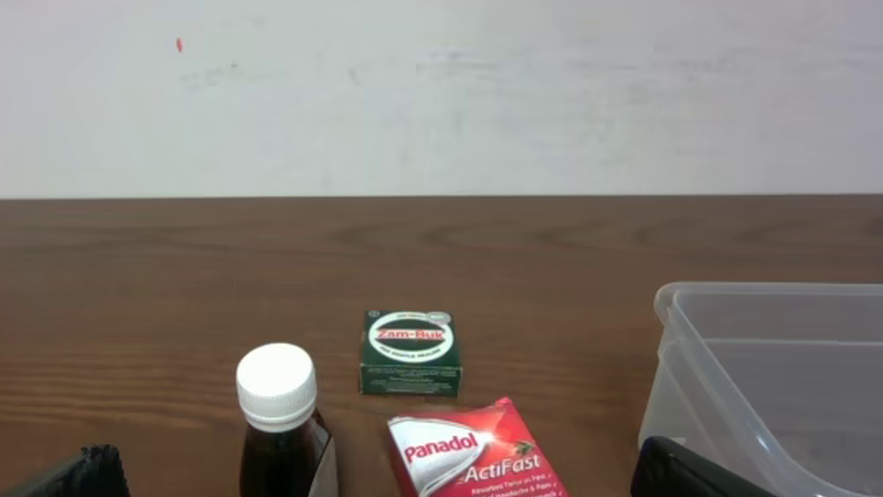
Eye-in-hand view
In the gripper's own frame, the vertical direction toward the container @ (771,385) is down.
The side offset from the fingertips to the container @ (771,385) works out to 212 mm right.
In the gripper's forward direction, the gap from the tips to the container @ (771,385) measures 155 mm.
